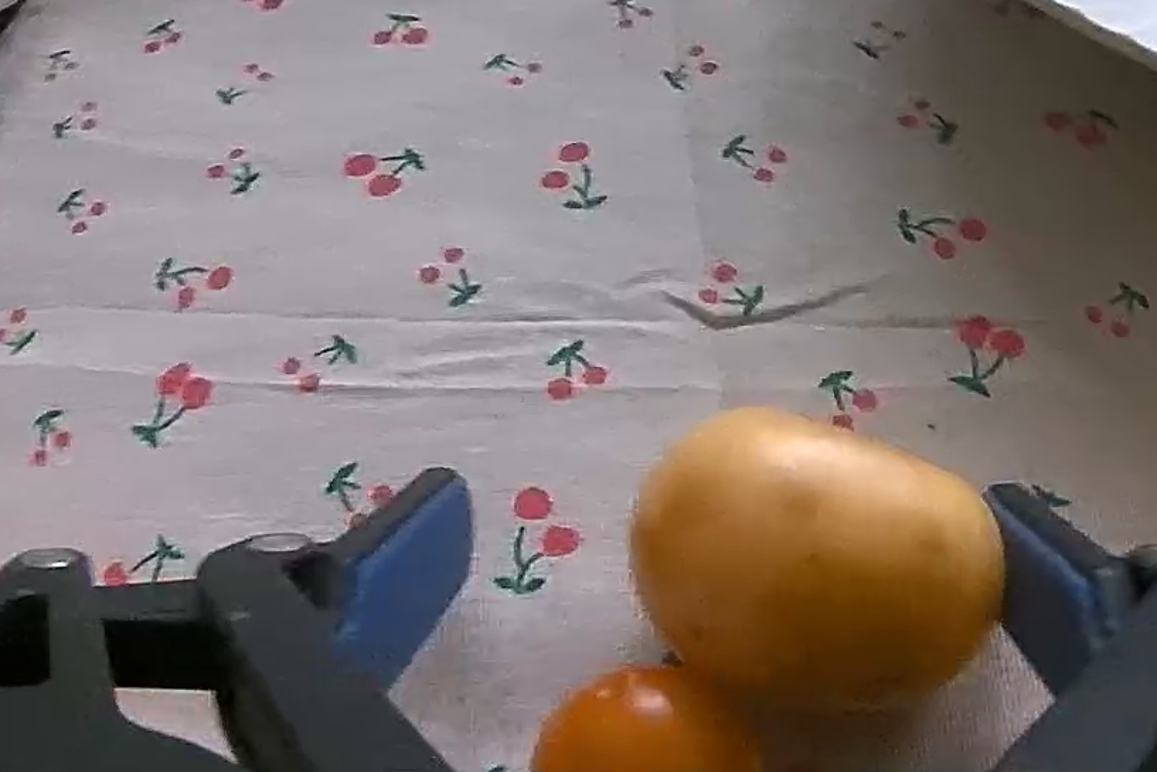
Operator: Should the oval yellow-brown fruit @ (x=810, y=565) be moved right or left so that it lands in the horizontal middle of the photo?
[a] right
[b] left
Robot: b
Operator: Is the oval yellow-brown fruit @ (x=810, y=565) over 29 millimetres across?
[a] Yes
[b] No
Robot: a
